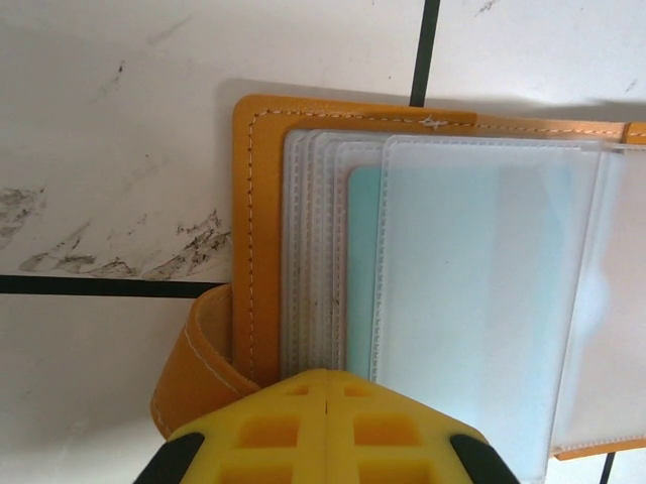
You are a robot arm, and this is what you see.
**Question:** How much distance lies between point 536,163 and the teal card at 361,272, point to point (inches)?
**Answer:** approx. 1.9 in

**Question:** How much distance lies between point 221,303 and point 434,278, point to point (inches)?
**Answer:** approx. 1.9 in

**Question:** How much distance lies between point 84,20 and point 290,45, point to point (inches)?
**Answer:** approx. 1.6 in

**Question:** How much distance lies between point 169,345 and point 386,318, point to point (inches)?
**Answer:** approx. 2.0 in

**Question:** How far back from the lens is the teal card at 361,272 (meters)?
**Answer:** approx. 0.088 m

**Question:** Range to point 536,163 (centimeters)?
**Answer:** approx. 9.0 cm

